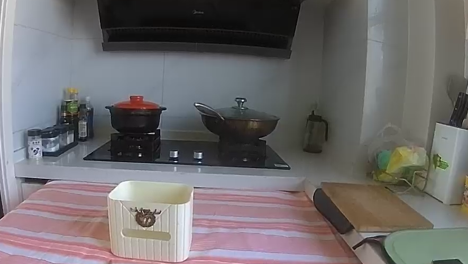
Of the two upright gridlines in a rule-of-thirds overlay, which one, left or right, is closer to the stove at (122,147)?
left
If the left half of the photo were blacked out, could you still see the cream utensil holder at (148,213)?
no
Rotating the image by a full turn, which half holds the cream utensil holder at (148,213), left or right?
left
